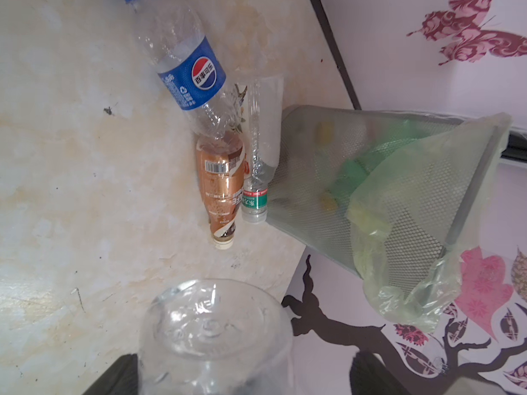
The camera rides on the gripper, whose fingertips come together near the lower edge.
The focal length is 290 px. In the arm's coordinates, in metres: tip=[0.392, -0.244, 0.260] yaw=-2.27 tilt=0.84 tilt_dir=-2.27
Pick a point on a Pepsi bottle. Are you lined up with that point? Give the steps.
Pepsi bottle: pixel (169, 31)
Going straight down, the gripper lands at: (21, 179)
Offset right in the picture ≈ 0.131 m
Offset up in the picture ≈ 0.105 m
Picture right, in the arm's axes = (cos(yaw), sin(yaw)) = (cos(-2.27), sin(-2.27)) = (-0.644, -0.765)
Picture up, in the arm's axes = (-sin(yaw), cos(yaw)) = (0.765, -0.644)
Move = offset right × picture right + offset up × picture up = 0.131 × (-0.644, -0.765) + 0.105 × (0.765, -0.644) = (-0.004, -0.168) m
Goal = tip + move = (0.392, -0.244) + (-0.004, -0.168) = (0.388, -0.412) m
Distance to move = √((-0.004)² + (-0.168)²) = 0.168 m
Lined up (within 0.02 m)? 0.168 ≥ 0.02, so no
